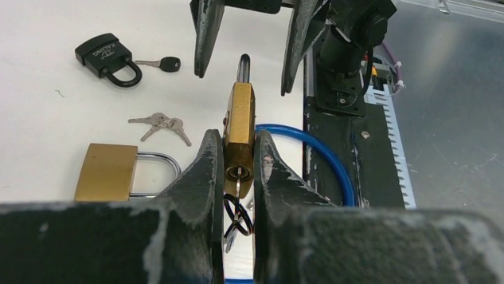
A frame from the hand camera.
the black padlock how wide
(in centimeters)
Something like 5 cm.
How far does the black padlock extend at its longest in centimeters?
It's about 9 cm long.
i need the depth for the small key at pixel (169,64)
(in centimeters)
Roughly 48 cm from the viewpoint.
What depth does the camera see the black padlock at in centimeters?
The black padlock sits about 44 cm away.
